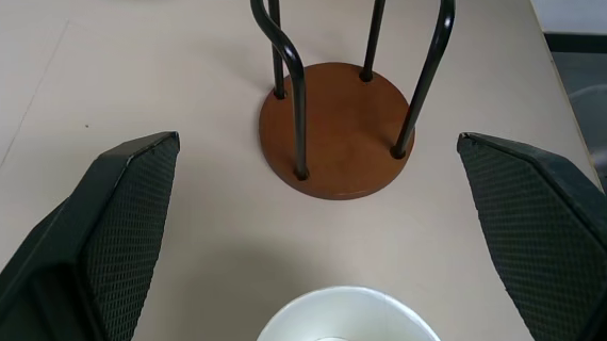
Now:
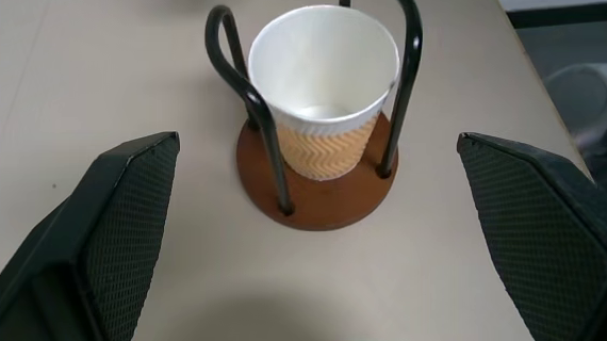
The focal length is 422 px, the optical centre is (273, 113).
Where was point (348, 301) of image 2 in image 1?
[349, 267]
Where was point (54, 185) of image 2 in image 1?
[86, 127]
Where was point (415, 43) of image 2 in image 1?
[447, 23]
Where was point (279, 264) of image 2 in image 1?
[287, 225]
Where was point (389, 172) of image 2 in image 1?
[403, 153]
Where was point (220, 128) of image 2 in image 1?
[247, 94]
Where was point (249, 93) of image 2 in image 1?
[287, 48]
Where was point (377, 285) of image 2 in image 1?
[378, 256]
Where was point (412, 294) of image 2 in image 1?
[410, 269]
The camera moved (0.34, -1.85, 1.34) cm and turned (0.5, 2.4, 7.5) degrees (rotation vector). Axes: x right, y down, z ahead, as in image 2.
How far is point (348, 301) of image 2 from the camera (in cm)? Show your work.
Same point in image 1: (349, 267)
Lens distortion: small
With the camera's turn undone = (349, 267) rotated by (-0.5, -2.4, -7.5) degrees = (351, 260)
Parallax in y = 260 - 301 = -41 px
Pixels from centre = 260 - 113 = 147 px
Depth = (focal length × move down - pixels from centre × move ahead) / parallax = (422 × (-1.85) - 147 × 1.34) / (-41) = (-780.7 - 196.98) / (-41) = -977.68 / (-41) = 23.8 cm
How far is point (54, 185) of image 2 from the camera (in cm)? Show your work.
Same point in image 1: (86, 127)
Lens distortion: small
With the camera's turn undone = (86, 127) rotated by (-0.5, -2.4, -7.5) degrees = (68, 157)
Parallax in y = 157 - 185 = -28 px
Pixels from centre = 157 - 113 = 44 px
Depth = (focal length × move down - pixels from centre × move ahead) / parallax = (422 × (-1.85) - 44 × 1.34) / (-28) = (-780.7 - 58.96) / (-28) = -839.66 / (-28) = 30.0 cm
